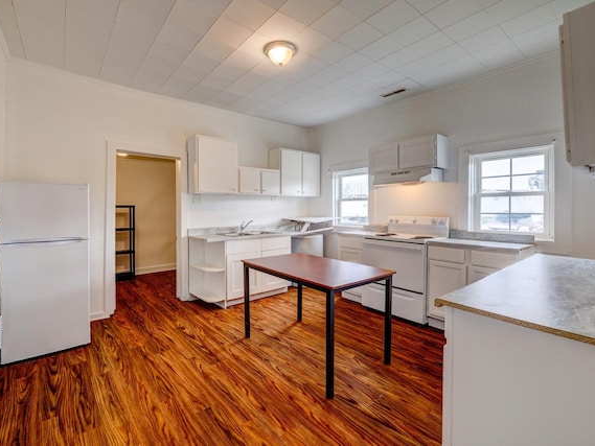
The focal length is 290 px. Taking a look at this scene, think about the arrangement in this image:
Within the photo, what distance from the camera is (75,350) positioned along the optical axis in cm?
257

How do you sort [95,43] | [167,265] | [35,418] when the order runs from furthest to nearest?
[167,265]
[95,43]
[35,418]

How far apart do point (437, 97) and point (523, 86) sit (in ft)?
2.83

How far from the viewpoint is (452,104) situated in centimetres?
353

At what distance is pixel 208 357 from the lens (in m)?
2.49

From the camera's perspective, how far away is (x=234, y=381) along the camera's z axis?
2.15 metres

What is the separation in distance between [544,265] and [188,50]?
328cm

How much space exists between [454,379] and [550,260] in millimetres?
1433

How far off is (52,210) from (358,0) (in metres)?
2.99

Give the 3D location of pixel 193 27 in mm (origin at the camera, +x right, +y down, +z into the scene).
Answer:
(-849, -1595, 2338)

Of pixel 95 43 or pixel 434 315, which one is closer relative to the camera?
pixel 95 43

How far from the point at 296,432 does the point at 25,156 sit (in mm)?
3516

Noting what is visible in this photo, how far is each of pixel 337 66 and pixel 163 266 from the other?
16.7ft

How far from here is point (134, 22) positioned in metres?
2.25

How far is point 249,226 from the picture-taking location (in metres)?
4.65

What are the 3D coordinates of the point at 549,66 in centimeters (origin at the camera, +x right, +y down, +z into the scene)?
(238, -148, 283)

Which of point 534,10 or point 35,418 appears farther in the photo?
point 534,10

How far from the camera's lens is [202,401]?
1.92m

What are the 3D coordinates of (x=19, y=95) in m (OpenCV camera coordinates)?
(-2.76, -1.26, 2.77)

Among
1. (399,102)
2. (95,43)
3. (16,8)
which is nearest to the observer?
(16,8)

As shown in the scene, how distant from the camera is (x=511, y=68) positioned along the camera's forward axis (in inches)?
121

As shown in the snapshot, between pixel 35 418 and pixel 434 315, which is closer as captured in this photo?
pixel 35 418

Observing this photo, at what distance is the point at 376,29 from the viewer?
2.41m
